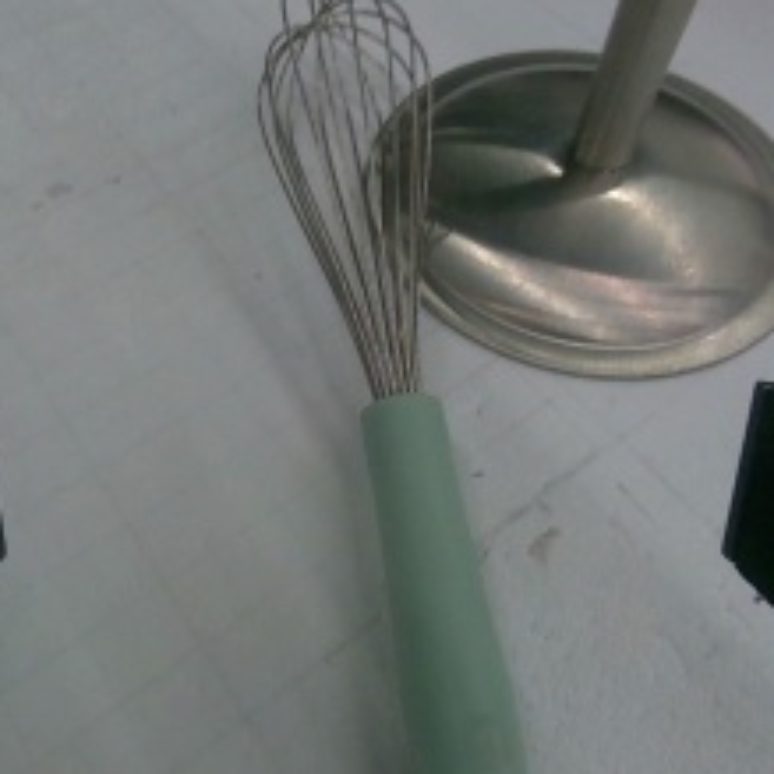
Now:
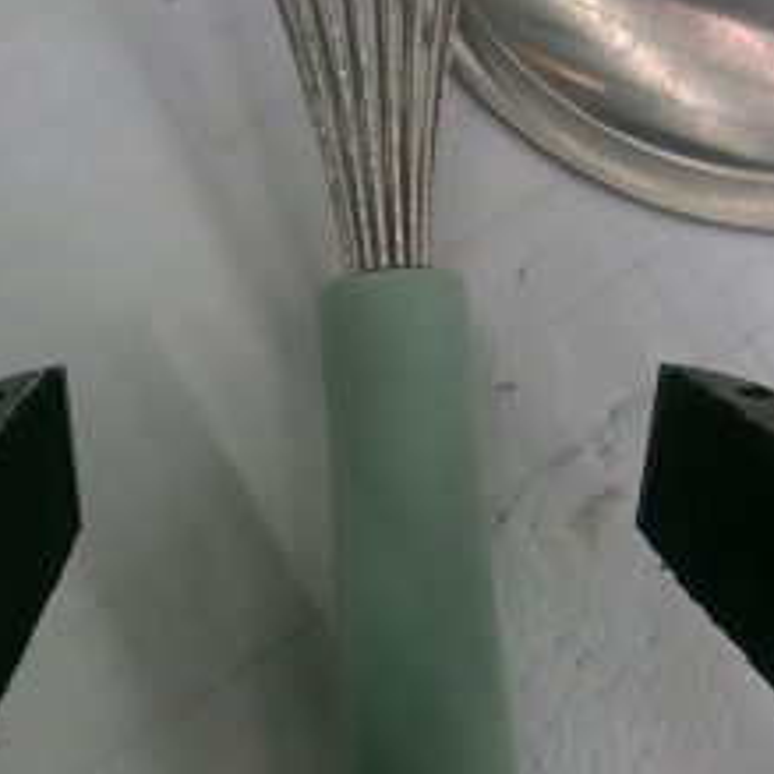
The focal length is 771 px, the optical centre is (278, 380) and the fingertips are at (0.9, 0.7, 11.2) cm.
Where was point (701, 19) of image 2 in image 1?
[567, 272]
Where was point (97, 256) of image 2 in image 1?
[223, 418]
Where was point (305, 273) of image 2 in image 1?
[349, 419]
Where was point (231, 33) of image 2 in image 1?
[295, 294]
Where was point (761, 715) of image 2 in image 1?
[671, 665]
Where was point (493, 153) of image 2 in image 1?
[453, 347]
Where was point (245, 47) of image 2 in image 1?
[304, 300]
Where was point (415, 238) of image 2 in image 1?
[412, 379]
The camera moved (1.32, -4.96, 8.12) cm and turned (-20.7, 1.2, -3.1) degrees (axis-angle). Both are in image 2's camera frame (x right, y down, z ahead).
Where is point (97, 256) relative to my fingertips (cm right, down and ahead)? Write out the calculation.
In image 1: (223, 418)
Lens distortion: small
Without the rotation = (223, 418) rotated by (20.7, -1.2, 3.1) degrees = (209, 127)
Shift in y = 127 - 256 = -129 px
Pixels from centre = 127 - 380 = -253 px
Depth = (focal length * move down - pixels from centre * move ahead) / shift = (771 * (-4.96) - (-253) * 8.12) / (-129) = (-3824.16 - (-2054.36)) / (-129) = -1769.8 / (-129) = 13.7 cm
Right of the camera = (x - centre x) * depth / focal length = (97 - 278) * 13.7 / 771 = -3.2 cm
Down from the camera = (y - centre y) * depth / focal length = (256 - 380) * 13.7 / 771 = -2.2 cm
Offset = (right, down, depth) - fingertips = (-3.2, -2.2, 13.7) - (0.9, 0.7, 11.2) = (-4.1, -2.9, 2.5) cm
Would closing now pinch that exact spot? no
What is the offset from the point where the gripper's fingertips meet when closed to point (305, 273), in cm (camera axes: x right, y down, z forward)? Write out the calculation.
In image 1: (349, 419)
Lens distortion: small
Without the rotation = (349, 419) rotated by (20.7, -1.2, 3.1) degrees = (341, 136)
Shift in y = 136 - 273 = -137 px
Pixels from centre = 136 - 380 = -244 px
Depth = (focal length * move down - pixels from centre * move ahead) / shift = (771 * (-4.96) - (-244) * 8.12) / (-137) = (-3824.16 - (-1981.28)) / (-137) = -1842.88 / (-137) = 13.5 cm
Right of the camera = (x - centre x) * depth / focal length = (305 - 278) * 13.5 / 771 = 0.5 cm
Down from the camera = (y - centre y) * depth / focal length = (273 - 380) * 13.5 / 771 = -1.9 cm
Offset = (right, down, depth) - fingertips = (0.5, -1.9, 13.5) - (0.9, 0.7, 11.2) = (-0.4, -2.6, 2.3) cm
Would closing now pinch that exact spot? no
